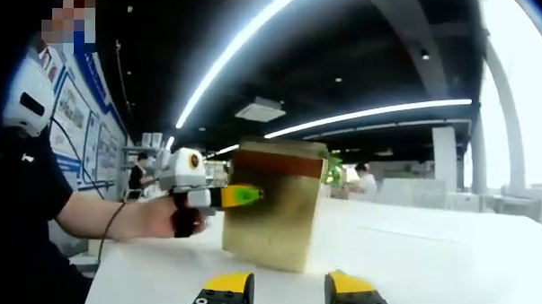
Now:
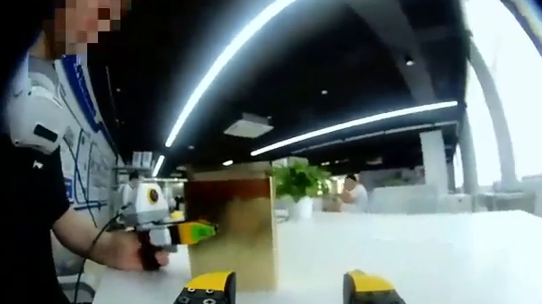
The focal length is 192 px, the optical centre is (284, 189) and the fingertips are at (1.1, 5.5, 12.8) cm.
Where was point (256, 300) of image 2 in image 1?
[284, 283]
